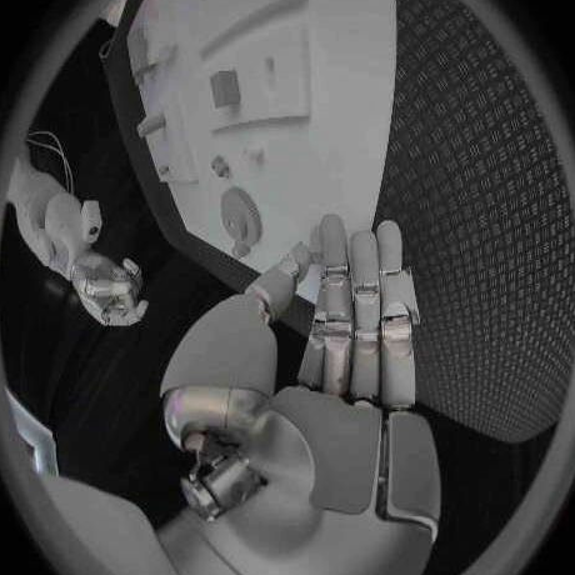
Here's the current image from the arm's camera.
By my estimate, the disc at [241, 216] is 17 centimetres from the camera.
Out of the point at [359, 145] and the point at [431, 375], the one further from the camera is the point at [431, 375].
Going straight from the disc at [241, 216] to the point at [184, 149] covers 12 centimetres.
In this image, the depth of the point at [398, 166] is roughly 8 centimetres.
distance from the point at [161, 151] to the point at [431, 375] is roughly 45 centimetres
The z-distance from the camera to the point at [161, 151] is 18 centimetres.
